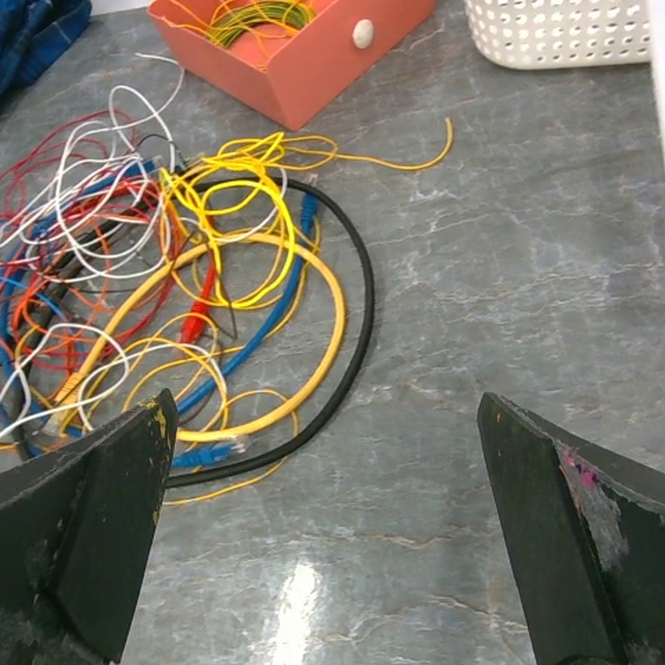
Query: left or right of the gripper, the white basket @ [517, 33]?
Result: right
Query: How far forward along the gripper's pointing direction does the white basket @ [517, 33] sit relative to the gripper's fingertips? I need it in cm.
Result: 32.9 centimetres
